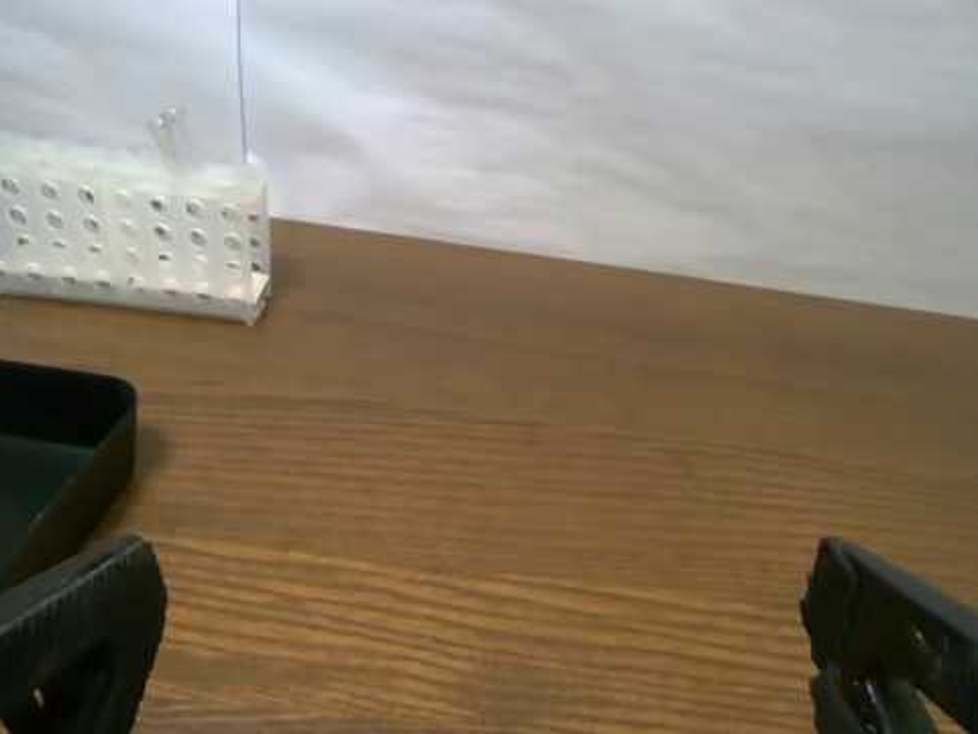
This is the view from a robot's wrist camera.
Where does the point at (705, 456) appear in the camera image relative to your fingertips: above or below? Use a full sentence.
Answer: The point at (705, 456) appears above the fingertips in the camera image.
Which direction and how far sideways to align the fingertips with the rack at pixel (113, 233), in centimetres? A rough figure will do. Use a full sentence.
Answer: With respect to the gripper tips, the lateral displacement of the rack at pixel (113, 233) is 26cm to the left.
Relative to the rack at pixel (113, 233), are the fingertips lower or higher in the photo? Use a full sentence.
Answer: In the photo, the fingertips appear lower than the rack at pixel (113, 233).
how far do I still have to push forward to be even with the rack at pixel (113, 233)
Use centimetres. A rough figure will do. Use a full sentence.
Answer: The along-axis distance from the fingertips to the rack at pixel (113, 233) works out to 32cm.
